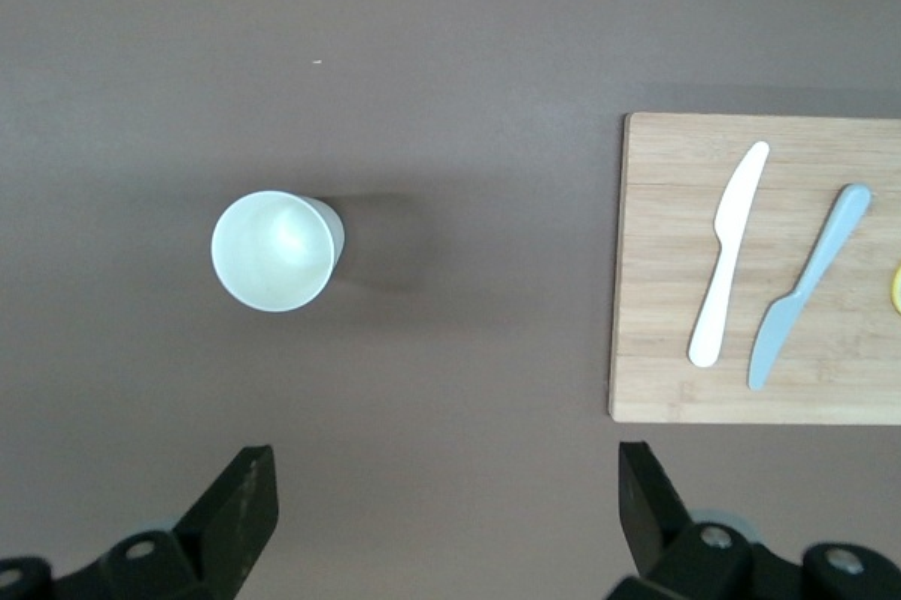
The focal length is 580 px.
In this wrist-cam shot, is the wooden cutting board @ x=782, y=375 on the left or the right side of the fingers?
Right.
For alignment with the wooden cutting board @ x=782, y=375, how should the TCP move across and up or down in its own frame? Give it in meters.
0.246 m right, then 0.078 m down.
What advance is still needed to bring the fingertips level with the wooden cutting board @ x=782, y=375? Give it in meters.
0.279 m.
